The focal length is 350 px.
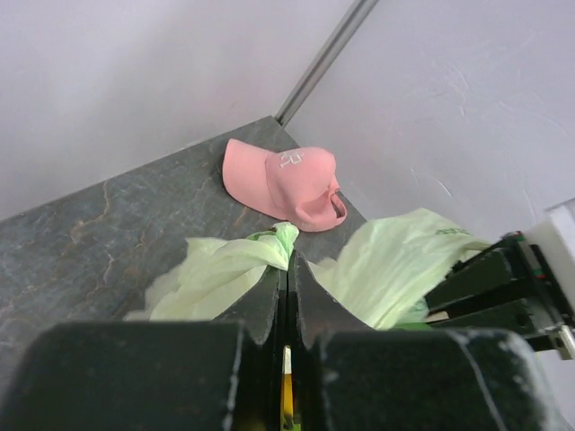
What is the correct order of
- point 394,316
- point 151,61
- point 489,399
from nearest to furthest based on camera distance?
point 489,399 → point 394,316 → point 151,61

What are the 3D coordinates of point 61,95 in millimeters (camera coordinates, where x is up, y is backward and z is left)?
(119, -343, 227)

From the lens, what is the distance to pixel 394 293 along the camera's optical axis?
0.239 m

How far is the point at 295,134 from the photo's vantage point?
0.861m

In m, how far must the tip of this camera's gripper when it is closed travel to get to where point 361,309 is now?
0.110

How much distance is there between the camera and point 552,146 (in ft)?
1.926

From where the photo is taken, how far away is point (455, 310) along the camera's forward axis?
0.259 metres

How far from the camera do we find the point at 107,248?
1.542ft

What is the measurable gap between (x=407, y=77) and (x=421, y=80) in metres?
0.028

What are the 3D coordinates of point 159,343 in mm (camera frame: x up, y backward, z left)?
(-12, -32, 12)

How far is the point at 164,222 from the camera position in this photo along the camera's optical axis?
534 mm

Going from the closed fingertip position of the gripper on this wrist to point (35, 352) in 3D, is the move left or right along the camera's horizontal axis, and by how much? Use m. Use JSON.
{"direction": "left", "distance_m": 0.022}

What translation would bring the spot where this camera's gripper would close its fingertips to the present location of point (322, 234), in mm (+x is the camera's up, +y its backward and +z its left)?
(-17, -552, -61)

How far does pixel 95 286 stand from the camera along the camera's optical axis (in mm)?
439

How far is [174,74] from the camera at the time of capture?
44.2 cm

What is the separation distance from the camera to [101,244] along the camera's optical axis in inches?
18.45

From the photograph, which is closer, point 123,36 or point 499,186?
point 123,36

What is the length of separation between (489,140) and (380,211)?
273mm

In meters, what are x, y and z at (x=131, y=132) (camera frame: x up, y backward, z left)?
(0.114, -0.475, 0.218)

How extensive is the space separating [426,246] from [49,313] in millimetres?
412

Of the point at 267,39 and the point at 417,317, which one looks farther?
the point at 267,39

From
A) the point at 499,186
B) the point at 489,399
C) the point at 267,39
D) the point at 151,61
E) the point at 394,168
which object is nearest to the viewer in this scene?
the point at 489,399

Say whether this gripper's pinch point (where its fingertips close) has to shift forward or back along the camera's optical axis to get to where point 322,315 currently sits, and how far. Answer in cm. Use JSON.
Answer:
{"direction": "back", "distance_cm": 6.7}

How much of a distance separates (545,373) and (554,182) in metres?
0.453

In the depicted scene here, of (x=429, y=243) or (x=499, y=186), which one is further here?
(x=499, y=186)

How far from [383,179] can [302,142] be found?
216mm

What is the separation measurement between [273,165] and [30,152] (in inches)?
14.28
